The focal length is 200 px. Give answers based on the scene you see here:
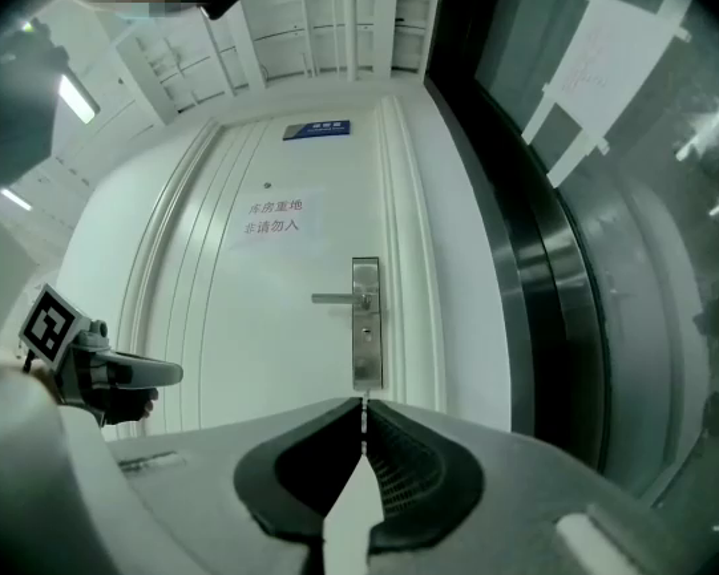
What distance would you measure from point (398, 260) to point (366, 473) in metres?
0.521

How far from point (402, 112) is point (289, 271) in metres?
0.799

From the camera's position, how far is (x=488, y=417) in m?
0.357

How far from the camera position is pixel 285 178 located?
62.5cm

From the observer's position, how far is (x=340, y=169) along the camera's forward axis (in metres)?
0.627

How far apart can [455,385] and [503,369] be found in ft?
0.444

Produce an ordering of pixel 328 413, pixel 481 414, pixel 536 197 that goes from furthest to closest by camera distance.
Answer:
1. pixel 536 197
2. pixel 481 414
3. pixel 328 413

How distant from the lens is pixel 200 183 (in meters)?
0.652

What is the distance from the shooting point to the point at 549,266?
385 mm

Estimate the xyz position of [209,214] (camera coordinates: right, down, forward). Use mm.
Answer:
(-533, -263, 597)

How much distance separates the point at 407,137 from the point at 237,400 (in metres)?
0.976

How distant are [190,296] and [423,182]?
79.3cm

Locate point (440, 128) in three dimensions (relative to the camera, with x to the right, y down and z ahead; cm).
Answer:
(32.6, -66.1, 66.4)

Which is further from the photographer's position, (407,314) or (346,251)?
(346,251)

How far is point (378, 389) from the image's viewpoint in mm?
422

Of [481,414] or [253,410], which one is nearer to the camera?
[481,414]

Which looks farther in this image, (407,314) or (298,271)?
(298,271)

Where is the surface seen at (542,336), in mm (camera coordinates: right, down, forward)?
(406, 106, 337)

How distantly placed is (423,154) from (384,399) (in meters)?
0.757

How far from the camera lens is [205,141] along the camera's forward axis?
2.309 ft

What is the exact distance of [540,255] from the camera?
39.7 centimetres

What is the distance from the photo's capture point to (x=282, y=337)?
0.471 metres

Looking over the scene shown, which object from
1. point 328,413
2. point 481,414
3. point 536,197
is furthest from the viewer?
point 536,197
